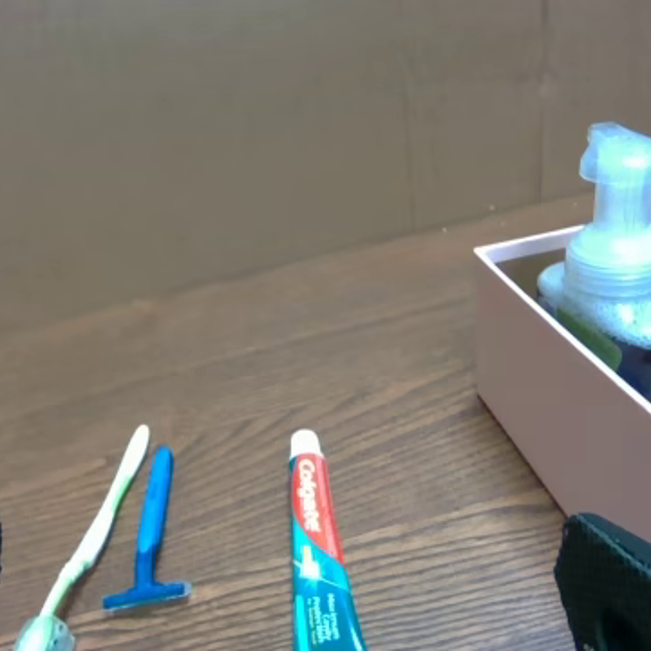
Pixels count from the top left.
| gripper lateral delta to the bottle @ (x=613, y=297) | Right by 14.7 centimeters. |
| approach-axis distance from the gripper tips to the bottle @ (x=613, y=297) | 16.3 centimeters. |
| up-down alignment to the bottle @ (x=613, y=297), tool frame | Down by 2.8 centimeters. |
